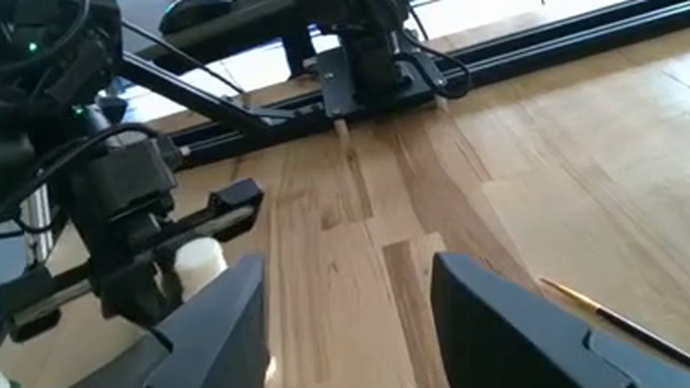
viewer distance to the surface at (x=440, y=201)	487 mm.
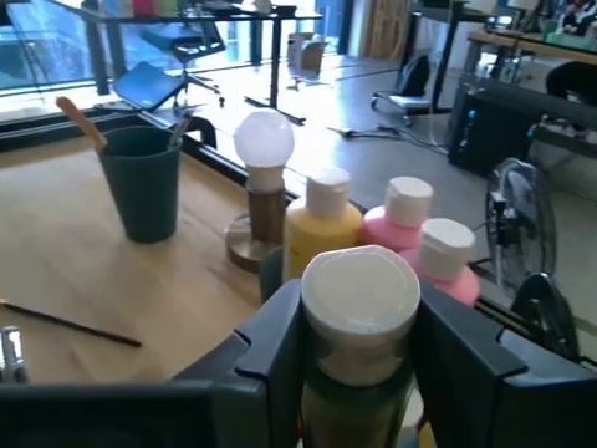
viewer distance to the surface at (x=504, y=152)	2582 mm.
